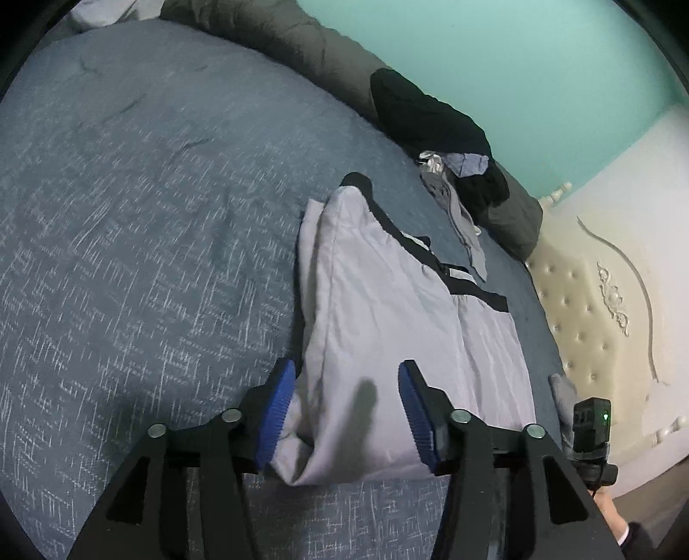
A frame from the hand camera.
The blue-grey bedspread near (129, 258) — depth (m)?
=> ~0.141 m.
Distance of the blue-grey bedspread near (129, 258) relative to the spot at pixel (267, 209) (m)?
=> ~0.149 m.
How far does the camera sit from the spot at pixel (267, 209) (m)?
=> ~0.257 m.
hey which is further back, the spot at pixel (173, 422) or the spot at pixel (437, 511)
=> The spot at pixel (437, 511).
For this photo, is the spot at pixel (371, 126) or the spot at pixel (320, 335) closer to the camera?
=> The spot at pixel (320, 335).
